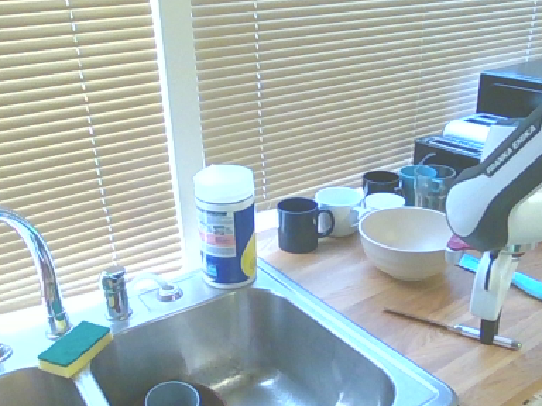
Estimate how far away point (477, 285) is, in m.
0.739
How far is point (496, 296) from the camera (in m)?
0.729
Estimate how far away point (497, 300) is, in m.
0.731
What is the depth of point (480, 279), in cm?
73.6
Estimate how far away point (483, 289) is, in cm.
73.6
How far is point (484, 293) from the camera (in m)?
0.736
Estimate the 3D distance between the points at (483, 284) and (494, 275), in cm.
1.8
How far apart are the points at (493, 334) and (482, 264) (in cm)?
15.2
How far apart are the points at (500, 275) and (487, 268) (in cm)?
2.2
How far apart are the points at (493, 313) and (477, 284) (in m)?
0.044
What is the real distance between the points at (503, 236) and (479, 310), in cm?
16.0
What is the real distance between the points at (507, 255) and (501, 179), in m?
0.209
